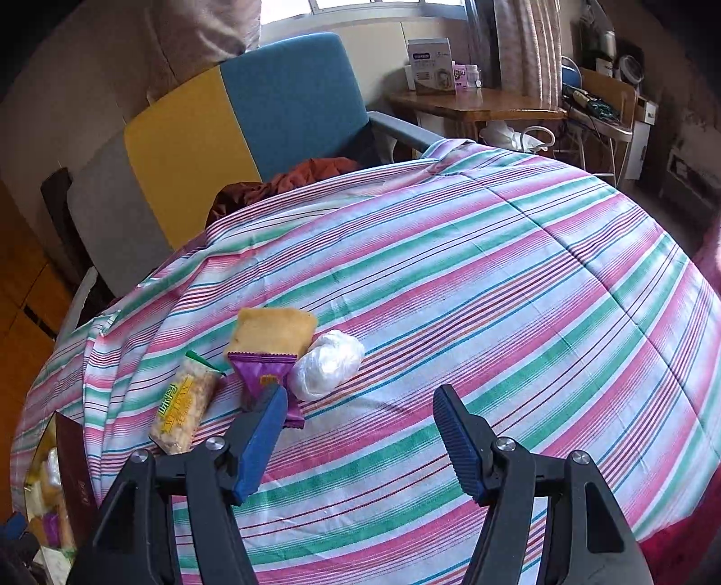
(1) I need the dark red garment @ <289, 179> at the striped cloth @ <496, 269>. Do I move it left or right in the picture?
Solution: right
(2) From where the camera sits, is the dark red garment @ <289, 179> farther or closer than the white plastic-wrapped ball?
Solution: farther
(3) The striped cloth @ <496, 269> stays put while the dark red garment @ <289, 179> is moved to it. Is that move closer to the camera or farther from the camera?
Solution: closer
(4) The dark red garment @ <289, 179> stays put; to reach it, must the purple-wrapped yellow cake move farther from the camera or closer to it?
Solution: farther
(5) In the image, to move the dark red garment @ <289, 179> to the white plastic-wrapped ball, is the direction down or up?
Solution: down
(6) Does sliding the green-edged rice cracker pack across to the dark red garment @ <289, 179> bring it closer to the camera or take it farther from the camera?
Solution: farther
